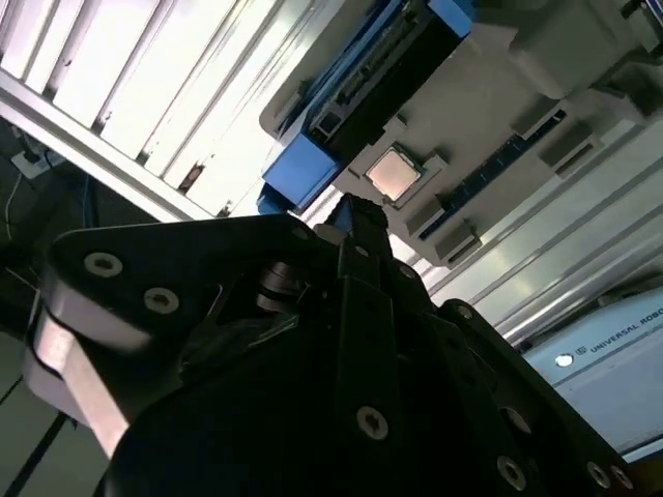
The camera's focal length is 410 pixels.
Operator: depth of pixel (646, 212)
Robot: Approximately 35.2 cm.
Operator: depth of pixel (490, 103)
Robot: Approximately 30.0 cm.
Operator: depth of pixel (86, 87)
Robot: Approximately 31.3 cm.
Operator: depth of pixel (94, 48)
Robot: Approximately 29.8 cm.
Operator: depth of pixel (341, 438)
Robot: Approximately 6.0 cm.
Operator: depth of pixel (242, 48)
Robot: Approximately 29.5 cm.
